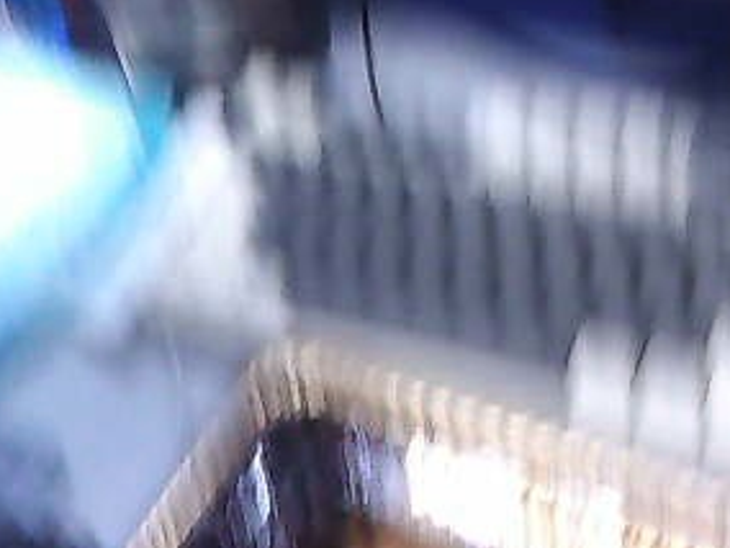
[request] Roughly how far is the point at (692, 310) from the point at (317, 57) in the actual scene, in cm? Round it.
[reply] They're about 28 centimeters apart.
[request] Roughly how far is the point at (212, 60) from the point at (230, 65) in the actual scene, in cm? Round it.
[reply] They're about 1 centimeter apart.
[request] Roughly how far is the point at (145, 477) from the point at (75, 410) in the actual scene, in cm? Round it.
[reply] They're about 5 centimeters apart.
[request] Estimate the distance between the camera and the point at (75, 410). Measure in cm. Round it.
[reply] Roughly 51 centimeters.
[request] Need the farther of the point at (145, 477) and the point at (230, 65) from the camera.
[reply] The point at (230, 65), I'd say.
[request] What is the distance between the camera and the point at (692, 310), in cm? Round it.
[reply] It's 46 centimeters away.
